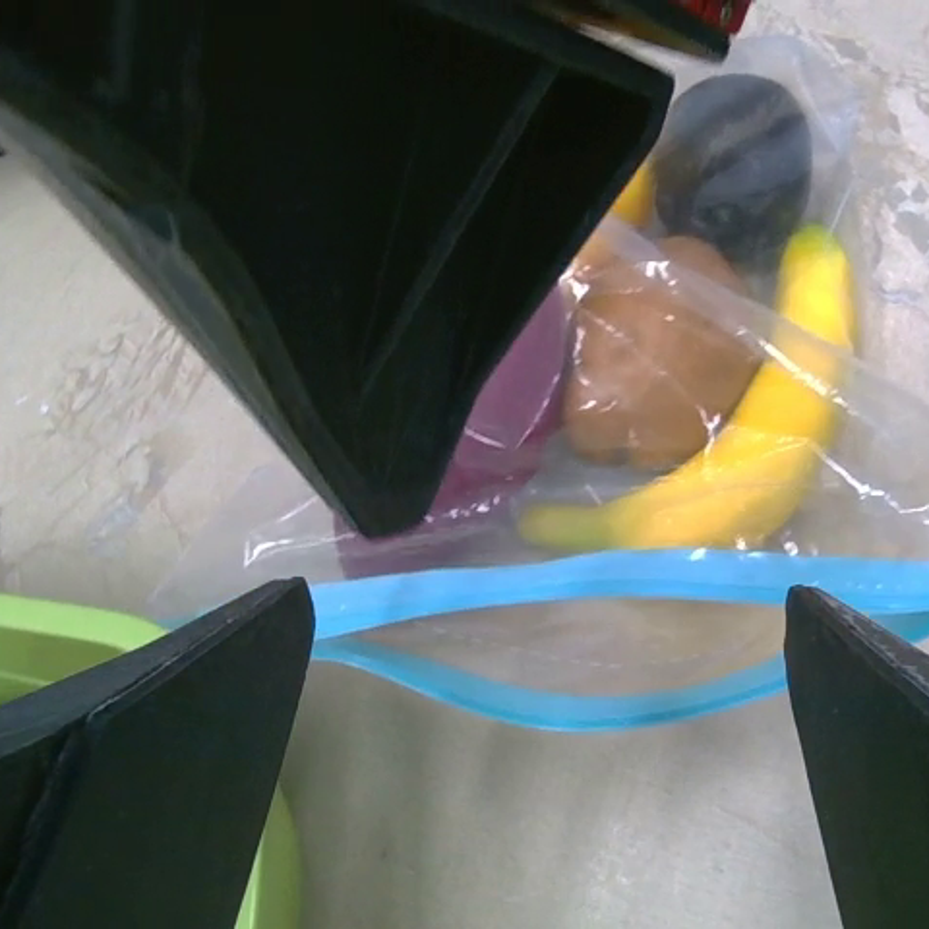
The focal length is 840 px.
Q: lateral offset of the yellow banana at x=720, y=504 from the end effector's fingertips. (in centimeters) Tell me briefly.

Just about 5.1 cm right.

